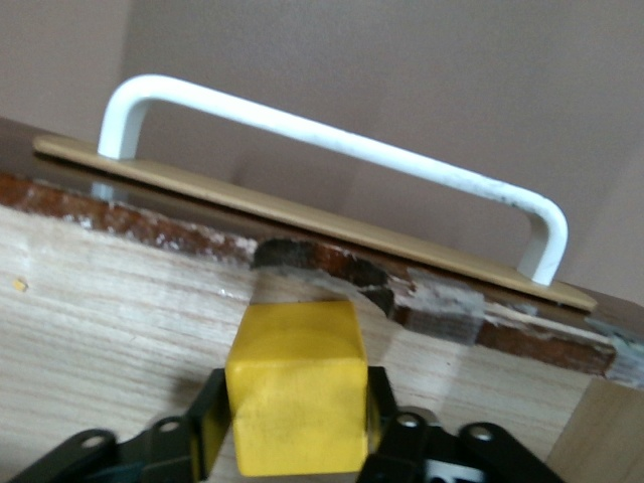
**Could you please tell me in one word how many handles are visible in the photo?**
One

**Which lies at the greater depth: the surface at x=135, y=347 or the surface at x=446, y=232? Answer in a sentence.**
The surface at x=446, y=232 is more distant.

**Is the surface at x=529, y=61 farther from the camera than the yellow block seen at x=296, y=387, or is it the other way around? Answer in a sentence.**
The surface at x=529, y=61 sits farther back.

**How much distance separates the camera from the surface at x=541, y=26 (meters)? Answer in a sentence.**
The surface at x=541, y=26 sits about 0.25 m away.

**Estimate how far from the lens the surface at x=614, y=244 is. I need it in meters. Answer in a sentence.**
It's roughly 0.30 m from the lens.

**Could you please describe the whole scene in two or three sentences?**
A black gripper is holding a yellow block in front of a pale wooden surface. Above it is a worn, dark brown edge with a white, curved handle mounted on a tan strip. The background is a plain greyish-brown surface, and the image is a little blurry.

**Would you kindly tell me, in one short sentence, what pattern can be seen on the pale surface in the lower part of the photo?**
It has streaky wood grain lines.

